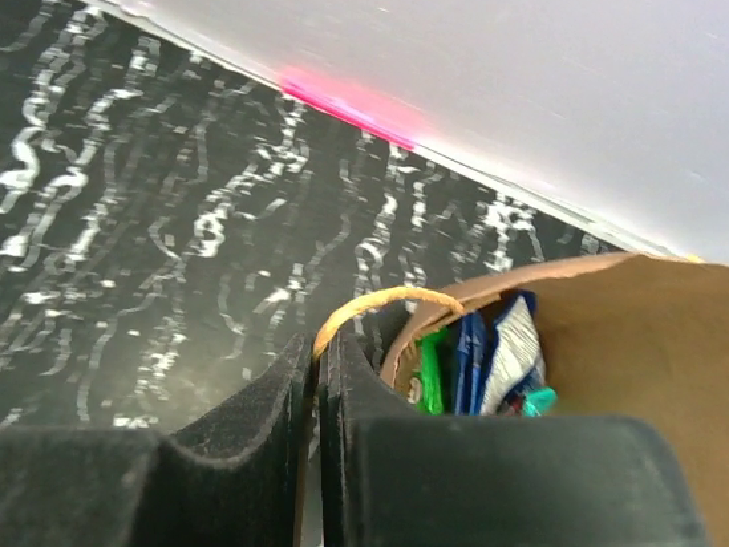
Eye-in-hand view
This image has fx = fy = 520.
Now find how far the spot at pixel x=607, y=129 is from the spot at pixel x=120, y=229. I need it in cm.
~47.5 centimeters
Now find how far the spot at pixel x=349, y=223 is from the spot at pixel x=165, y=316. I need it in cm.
~20.1 centimeters
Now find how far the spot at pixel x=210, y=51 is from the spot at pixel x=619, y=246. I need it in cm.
~52.4 centimeters
